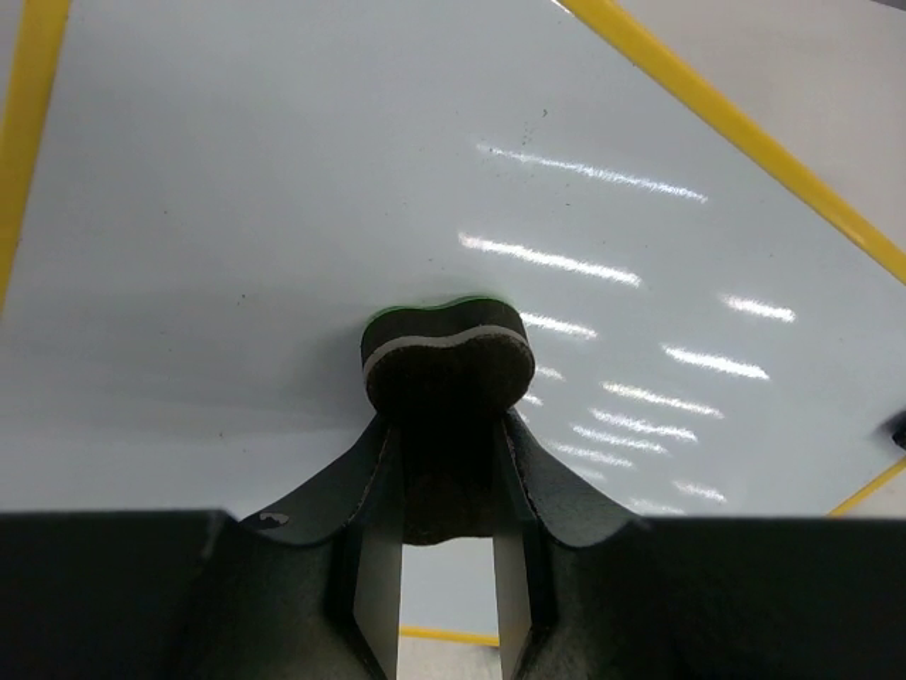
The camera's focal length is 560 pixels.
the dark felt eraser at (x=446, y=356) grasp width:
0.025 m
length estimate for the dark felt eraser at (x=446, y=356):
0.036 m
